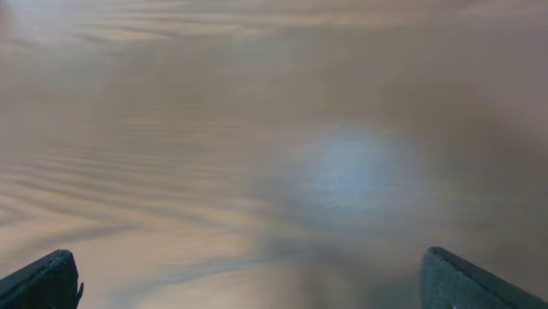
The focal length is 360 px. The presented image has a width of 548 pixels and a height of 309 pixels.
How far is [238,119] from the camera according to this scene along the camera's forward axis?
9.93 inches

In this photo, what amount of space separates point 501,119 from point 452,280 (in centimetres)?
17.3

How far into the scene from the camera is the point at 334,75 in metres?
0.260

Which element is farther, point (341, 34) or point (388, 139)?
point (341, 34)

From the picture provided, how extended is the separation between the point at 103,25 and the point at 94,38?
0.062ft

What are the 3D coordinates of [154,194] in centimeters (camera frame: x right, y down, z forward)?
(-7.9, 2.7, 22.9)

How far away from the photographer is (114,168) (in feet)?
0.804

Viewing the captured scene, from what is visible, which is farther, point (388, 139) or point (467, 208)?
point (388, 139)

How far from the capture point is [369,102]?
0.799ft

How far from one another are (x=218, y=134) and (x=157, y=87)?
7.7cm

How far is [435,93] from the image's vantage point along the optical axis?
240 mm

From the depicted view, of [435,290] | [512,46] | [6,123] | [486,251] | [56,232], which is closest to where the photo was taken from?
[435,290]

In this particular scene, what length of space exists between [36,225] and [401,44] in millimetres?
290

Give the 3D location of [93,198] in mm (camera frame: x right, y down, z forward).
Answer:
(-125, 30, 235)

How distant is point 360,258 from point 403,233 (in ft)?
0.088

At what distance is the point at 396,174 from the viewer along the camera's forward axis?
0.700 ft

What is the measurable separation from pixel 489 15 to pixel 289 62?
0.486 feet

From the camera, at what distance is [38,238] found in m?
0.224

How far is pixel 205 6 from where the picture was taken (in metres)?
0.330

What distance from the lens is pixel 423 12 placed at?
281 millimetres

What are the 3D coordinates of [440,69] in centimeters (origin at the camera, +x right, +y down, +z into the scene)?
(11.3, -5.8, 24.9)

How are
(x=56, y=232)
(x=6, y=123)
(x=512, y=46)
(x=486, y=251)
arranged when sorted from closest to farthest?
(x=486, y=251) < (x=56, y=232) < (x=512, y=46) < (x=6, y=123)

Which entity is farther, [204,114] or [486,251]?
[204,114]
